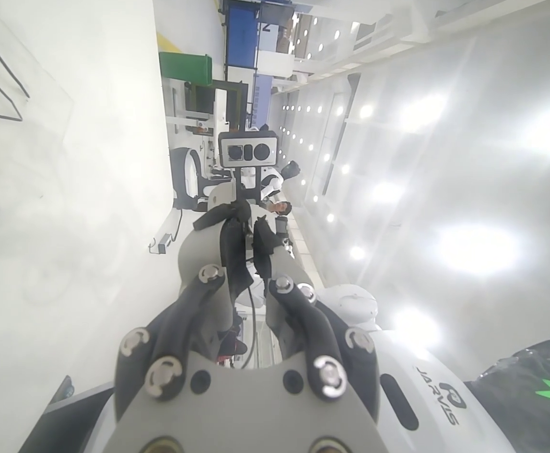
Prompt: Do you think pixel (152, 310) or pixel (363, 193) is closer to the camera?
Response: Pixel (152, 310).

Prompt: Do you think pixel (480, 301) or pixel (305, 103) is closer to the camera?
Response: Pixel (480, 301).

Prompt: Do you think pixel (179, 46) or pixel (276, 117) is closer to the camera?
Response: Pixel (179, 46).

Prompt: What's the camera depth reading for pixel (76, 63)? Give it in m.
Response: 0.25m.

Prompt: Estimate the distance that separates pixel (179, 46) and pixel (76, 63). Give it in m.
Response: 2.97m.

